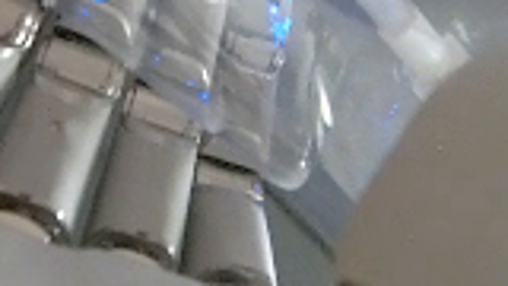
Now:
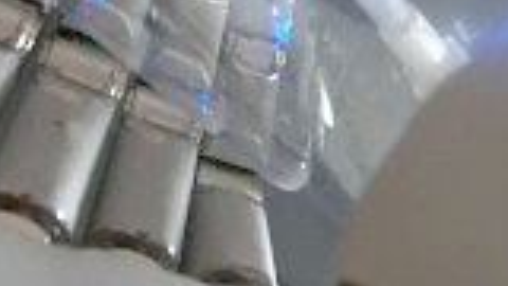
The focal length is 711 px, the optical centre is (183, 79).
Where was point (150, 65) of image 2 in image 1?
moved
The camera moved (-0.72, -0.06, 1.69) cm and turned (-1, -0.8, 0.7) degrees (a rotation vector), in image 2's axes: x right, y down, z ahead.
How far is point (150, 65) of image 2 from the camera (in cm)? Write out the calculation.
Match in image 1: it moved, so can't triangulate
Depth by eye ≈ 11.5 cm
